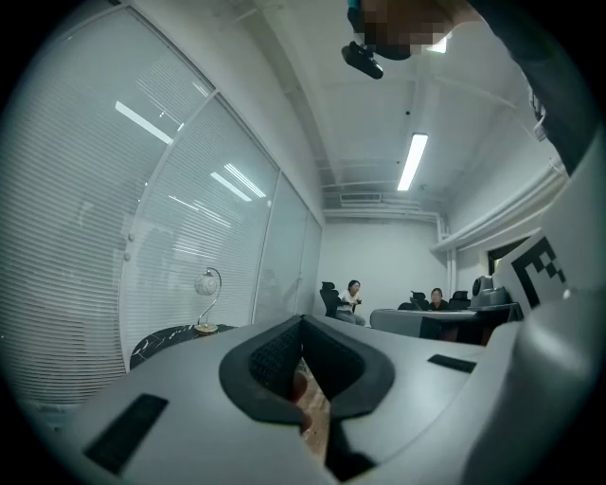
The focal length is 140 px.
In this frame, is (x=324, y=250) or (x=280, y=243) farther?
(x=324, y=250)

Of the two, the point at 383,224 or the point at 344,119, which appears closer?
the point at 344,119

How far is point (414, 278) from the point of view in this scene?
109.45 inches

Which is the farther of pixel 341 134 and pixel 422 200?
pixel 422 200

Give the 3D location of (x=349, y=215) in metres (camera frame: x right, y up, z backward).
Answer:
(1.172, 0.647, -3.395)

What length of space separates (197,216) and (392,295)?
3.703 metres

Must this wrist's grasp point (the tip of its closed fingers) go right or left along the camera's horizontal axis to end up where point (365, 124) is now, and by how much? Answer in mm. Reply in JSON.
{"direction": "right", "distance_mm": 1030}

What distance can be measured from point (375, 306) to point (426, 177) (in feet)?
9.958

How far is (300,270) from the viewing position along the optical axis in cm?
242.6

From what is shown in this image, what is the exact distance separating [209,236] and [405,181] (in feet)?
9.364

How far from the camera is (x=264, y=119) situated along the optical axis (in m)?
1.295

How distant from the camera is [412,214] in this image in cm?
281.8

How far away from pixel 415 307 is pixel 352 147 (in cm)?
332.8

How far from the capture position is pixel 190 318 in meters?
0.731

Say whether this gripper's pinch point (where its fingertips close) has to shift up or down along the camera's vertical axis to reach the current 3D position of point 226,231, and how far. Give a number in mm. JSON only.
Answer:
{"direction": "up", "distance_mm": 132}

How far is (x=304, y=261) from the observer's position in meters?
2.574

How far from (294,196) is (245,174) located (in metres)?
1.039

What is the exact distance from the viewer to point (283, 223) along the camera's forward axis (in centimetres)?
184.0

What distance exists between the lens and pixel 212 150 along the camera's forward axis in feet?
2.742

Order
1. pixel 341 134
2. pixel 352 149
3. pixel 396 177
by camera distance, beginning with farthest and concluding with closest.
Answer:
pixel 396 177
pixel 352 149
pixel 341 134

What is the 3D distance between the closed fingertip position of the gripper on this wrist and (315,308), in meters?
3.471

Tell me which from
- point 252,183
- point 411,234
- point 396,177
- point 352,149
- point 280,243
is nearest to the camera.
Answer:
point 252,183

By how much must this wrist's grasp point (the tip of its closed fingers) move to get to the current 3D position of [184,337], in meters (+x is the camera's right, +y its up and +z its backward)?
(-0.628, -0.452, -0.424)

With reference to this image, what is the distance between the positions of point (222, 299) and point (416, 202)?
3.948 m

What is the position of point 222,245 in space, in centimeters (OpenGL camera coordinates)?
(-61.0, -3.2, -100.1)

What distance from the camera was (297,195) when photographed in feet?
7.339

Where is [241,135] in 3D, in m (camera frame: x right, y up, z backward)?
(-0.553, 0.969, -1.074)
